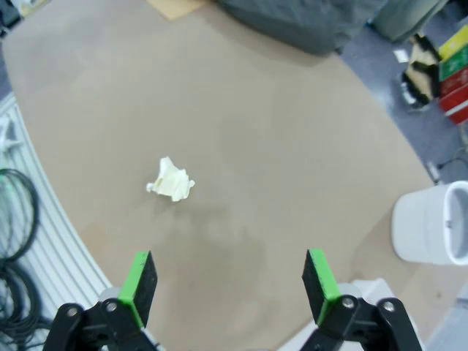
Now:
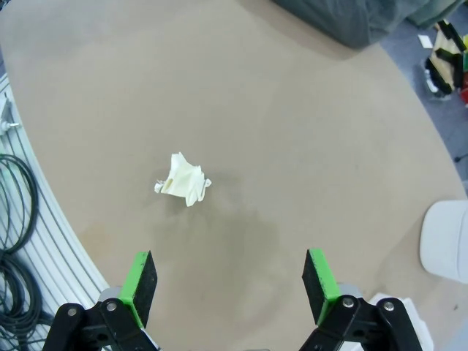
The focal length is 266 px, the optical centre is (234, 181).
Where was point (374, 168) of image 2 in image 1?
[340, 166]
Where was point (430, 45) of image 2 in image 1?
[406, 59]
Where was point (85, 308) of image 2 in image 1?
[85, 308]
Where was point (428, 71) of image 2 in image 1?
[404, 84]
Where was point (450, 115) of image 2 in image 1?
[429, 124]
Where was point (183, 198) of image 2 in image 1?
[170, 197]
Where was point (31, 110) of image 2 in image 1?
[37, 124]
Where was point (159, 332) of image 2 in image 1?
[152, 321]
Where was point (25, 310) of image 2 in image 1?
[25, 315]
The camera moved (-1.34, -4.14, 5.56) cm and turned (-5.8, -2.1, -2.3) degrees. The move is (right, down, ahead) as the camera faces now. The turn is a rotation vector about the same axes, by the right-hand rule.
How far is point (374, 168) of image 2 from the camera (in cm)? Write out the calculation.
Same point in image 1: (340, 166)
Lens distortion: too large to triangulate
Depth ≈ 36.7 cm
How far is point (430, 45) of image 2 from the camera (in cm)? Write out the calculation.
Same point in image 1: (406, 59)
Lens distortion: too large to triangulate
Depth ≈ 140.7 cm
